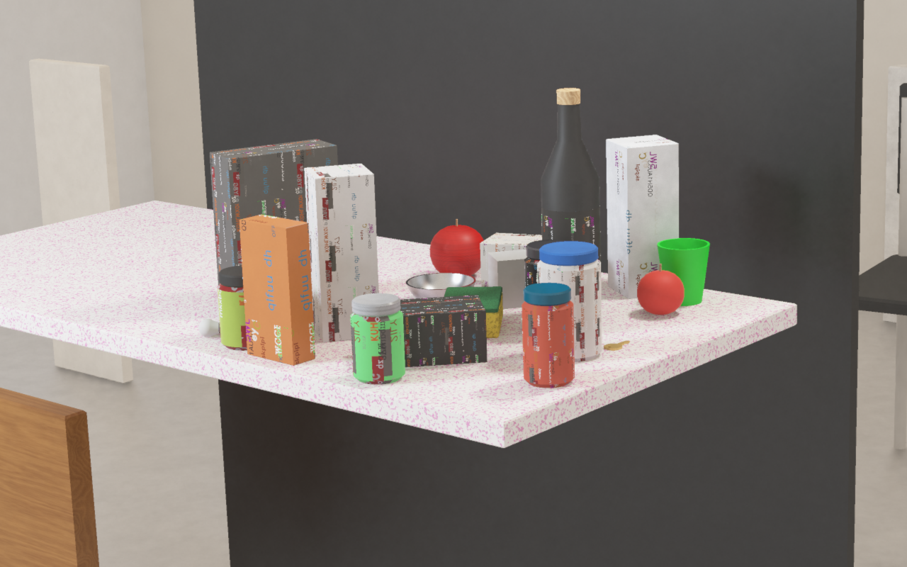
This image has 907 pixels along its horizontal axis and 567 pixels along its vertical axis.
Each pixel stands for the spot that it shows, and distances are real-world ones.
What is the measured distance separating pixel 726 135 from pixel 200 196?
4.545 metres

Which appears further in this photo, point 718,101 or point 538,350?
point 718,101

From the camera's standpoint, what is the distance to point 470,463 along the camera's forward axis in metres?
3.229

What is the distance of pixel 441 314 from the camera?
7.722 ft

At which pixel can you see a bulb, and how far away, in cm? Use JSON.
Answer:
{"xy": [209, 327], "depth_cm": 251.7}

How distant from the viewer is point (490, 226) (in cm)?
309.3

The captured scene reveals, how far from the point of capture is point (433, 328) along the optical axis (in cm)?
235.7

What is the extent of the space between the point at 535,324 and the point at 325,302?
345 millimetres

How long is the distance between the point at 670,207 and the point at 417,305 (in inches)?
17.19

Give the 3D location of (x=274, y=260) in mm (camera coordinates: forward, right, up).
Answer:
(2371, -217, 28)

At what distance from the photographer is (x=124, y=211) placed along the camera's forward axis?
3.332 meters

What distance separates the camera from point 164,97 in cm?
710.2

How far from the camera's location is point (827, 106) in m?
2.652

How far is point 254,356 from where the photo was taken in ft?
7.980

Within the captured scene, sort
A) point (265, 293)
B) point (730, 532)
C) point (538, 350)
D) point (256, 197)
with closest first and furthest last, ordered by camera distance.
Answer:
point (538, 350) → point (265, 293) → point (256, 197) → point (730, 532)

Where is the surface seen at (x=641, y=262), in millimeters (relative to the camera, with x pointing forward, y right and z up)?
(2640, 255, 28)

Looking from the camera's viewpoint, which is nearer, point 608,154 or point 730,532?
point 608,154

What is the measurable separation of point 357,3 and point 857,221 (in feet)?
3.116
